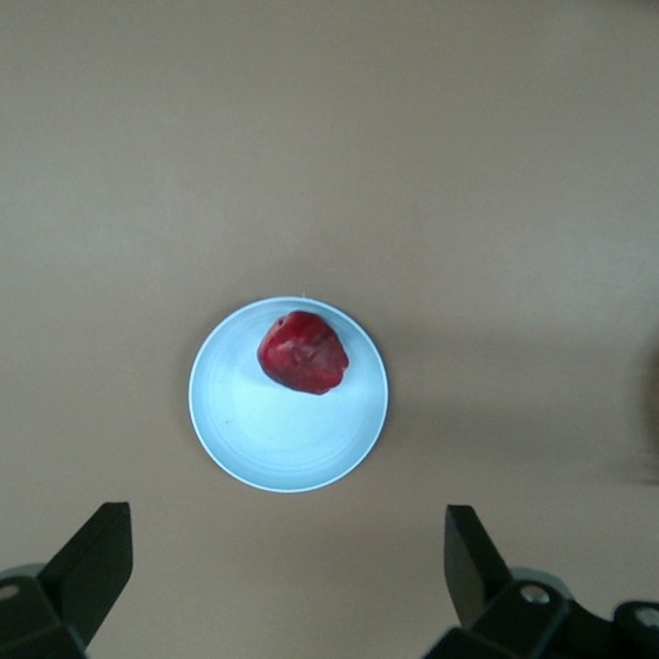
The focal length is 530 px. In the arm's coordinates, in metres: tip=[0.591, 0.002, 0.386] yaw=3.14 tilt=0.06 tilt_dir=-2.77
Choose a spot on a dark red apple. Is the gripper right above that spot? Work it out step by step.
Dark red apple: pixel (299, 353)
Where the gripper would land: (292, 380)
Gap right in the picture ≈ 0.007 m
Gap up in the picture ≈ 0.025 m
Picture right, in the arm's axes = (cos(yaw), sin(yaw)) = (cos(3.14), sin(3.14)) = (-1.000, 0.002)
Picture up, in the arm's axes = (-sin(yaw), cos(yaw)) = (-0.002, -1.000)
Move = gap right · picture right + gap up · picture up = 0.007 · (-1.000, 0.002) + 0.025 · (-0.002, -1.000) = (-0.007, -0.025) m
Target = tip + move = (0.591, 0.002) + (-0.007, -0.025) = (0.584, -0.023) m
Length of the move = √((-0.007)² + (-0.025)²) = 0.026 m
Lined up (within 0.02 m)? 0.026 ≥ 0.02, so no
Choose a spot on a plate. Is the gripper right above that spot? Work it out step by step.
Plate: pixel (284, 440)
Where the gripper would land: (292, 380)
Gap right in the picture ≈ -0.010 m
Gap up in the picture ≈ -0.073 m
Picture right, in the arm's axes = (cos(yaw), sin(yaw)) = (cos(3.14), sin(3.14)) = (-1.000, 0.002)
Picture up, in the arm's axes = (-sin(yaw), cos(yaw)) = (-0.002, -1.000)
Move = gap right · picture right + gap up · picture up = -0.010 · (-1.000, 0.002) + (-0.073) · (-0.002, -1.000) = (0.010, 0.073) m
Target = tip + move = (0.591, 0.002) + (0.010, 0.073) = (0.601, 0.075) m
Length of the move = √(0.010² + 0.073²) = 0.074 m
Lined up (within 0.02 m)? 0.074 ≥ 0.02, so no
